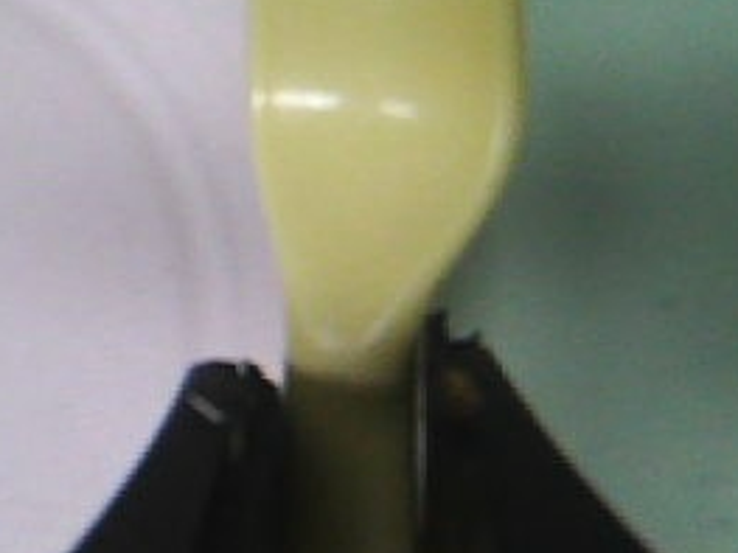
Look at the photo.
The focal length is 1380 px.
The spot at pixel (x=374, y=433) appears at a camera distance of 0.112m.
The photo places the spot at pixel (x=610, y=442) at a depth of 0.262m.
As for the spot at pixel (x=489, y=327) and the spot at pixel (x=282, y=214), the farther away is the spot at pixel (x=489, y=327).
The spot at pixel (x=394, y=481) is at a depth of 0.112m.
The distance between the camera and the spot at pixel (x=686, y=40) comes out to 0.258m.
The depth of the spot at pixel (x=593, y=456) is 0.262m.
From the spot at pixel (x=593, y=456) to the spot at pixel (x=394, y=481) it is 0.155m.
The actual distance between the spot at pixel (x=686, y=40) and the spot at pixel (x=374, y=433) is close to 0.167m.
